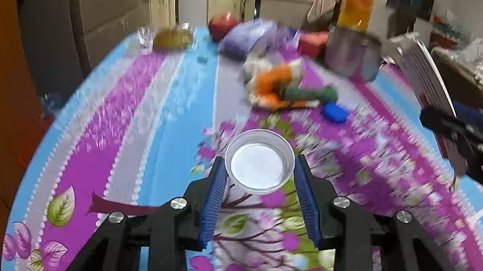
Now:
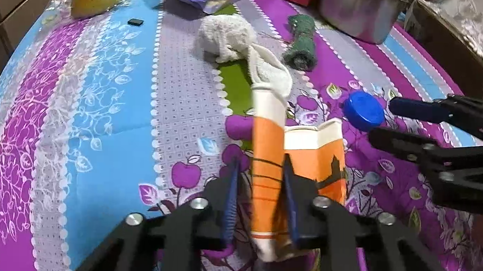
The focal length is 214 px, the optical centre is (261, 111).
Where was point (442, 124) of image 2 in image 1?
[411, 132]
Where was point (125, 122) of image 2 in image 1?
[198, 106]
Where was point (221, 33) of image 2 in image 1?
[254, 69]
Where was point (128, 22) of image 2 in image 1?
[197, 59]
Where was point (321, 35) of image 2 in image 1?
[321, 77]
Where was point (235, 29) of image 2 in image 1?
[261, 68]
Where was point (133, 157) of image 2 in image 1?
[201, 119]
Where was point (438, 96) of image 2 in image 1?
[416, 117]
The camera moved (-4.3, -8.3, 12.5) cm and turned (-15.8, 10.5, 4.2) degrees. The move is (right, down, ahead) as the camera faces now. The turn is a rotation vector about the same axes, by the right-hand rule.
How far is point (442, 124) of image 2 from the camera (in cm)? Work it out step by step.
Same point in image 1: (411, 132)
Lens distortion: too large to triangulate
Estimated depth ~ 20.3 cm
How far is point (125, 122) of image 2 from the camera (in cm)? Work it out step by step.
Same point in image 1: (198, 106)
Lens distortion: too large to triangulate
Estimated depth ~ 13.2 cm
